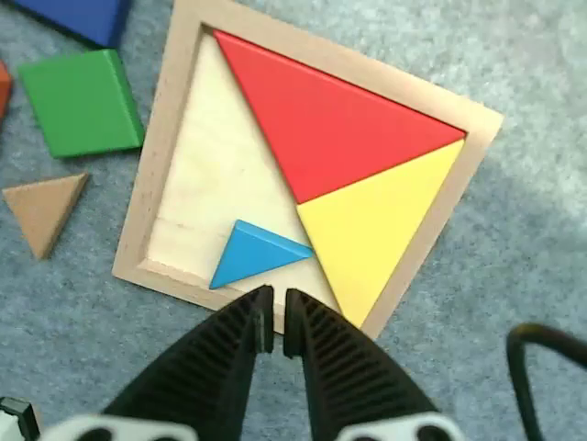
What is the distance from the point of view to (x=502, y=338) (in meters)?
0.200

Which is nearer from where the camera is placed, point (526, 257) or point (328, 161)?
point (328, 161)

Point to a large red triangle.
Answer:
[331,130]

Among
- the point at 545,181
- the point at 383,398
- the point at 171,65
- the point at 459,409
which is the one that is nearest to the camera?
the point at 383,398

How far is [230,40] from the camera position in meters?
0.142

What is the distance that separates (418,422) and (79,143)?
0.485 feet

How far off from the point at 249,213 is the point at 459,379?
13.6 cm

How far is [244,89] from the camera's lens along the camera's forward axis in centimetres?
14.8

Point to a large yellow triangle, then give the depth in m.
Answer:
(376, 230), 0.168 m

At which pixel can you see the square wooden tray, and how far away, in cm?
(155, 146), 15.6 cm

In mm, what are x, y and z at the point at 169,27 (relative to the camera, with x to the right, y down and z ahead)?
(-46, -66, 141)

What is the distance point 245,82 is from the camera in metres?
0.147

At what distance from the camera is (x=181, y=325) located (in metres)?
0.199

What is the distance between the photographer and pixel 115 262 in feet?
0.577

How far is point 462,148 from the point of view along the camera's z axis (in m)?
0.157

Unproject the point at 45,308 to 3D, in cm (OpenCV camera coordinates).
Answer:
(-12.2, 4.1, 19.5)

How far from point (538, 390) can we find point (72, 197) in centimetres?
23.8

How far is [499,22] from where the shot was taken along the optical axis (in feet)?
0.484

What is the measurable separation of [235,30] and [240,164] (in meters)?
0.049

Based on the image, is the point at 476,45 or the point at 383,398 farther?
the point at 476,45

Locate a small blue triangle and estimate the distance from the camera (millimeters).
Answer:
[251,256], 173 millimeters
